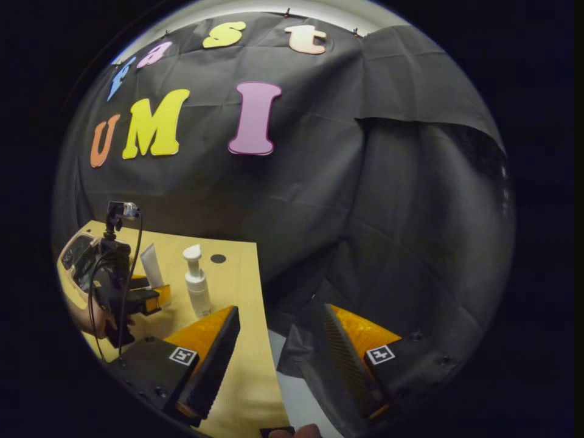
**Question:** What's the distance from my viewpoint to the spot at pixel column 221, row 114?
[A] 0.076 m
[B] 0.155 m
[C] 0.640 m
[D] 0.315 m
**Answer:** [C]

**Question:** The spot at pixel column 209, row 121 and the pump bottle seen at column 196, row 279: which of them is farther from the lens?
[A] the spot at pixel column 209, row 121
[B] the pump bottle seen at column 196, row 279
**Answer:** [A]

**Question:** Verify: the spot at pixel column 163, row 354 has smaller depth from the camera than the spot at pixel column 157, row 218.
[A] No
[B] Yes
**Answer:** [B]

